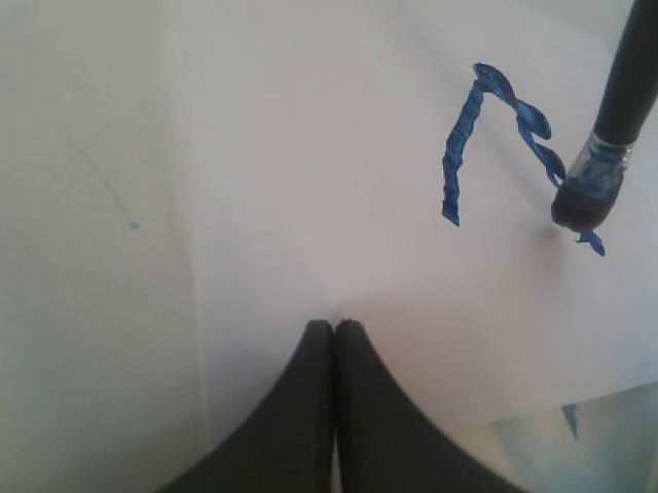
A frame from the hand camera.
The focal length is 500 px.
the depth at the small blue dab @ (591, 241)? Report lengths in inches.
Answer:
~8.7in.
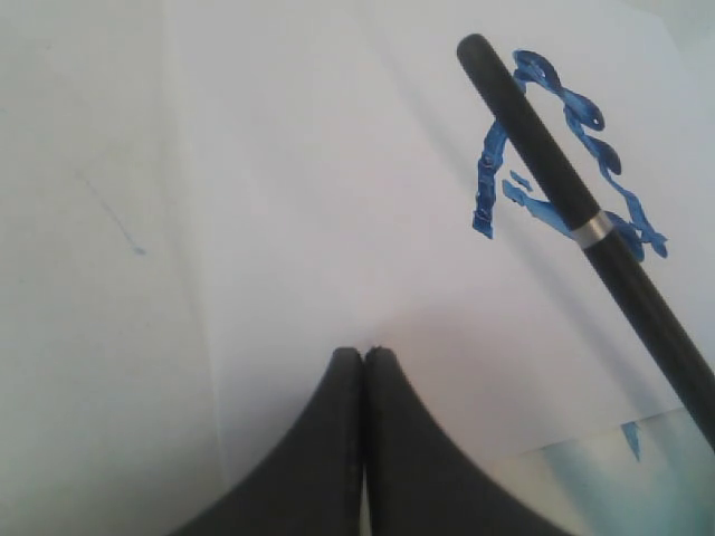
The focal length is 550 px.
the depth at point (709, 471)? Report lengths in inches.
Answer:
~6.9in.
